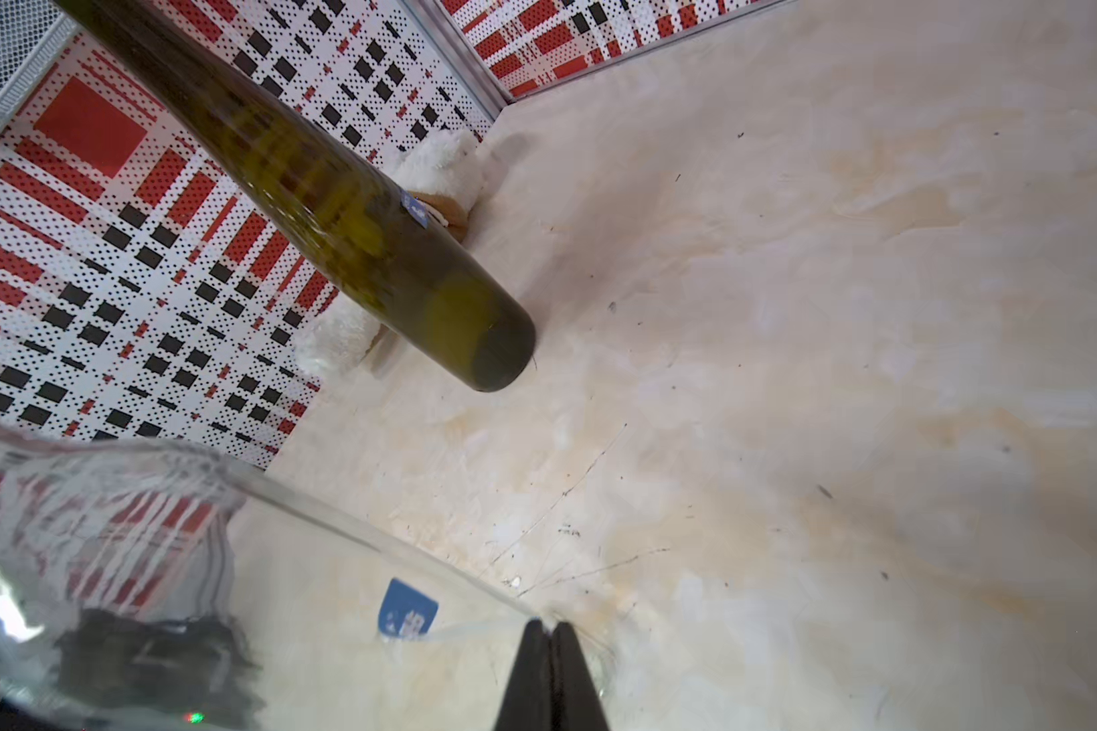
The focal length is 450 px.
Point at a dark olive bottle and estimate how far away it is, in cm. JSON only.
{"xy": [390, 258], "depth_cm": 28.4}
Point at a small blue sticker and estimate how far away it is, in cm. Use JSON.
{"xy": [412, 202], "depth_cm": 29.5}
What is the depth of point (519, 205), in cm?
50.4
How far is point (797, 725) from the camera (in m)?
0.164
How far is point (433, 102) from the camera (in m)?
0.714
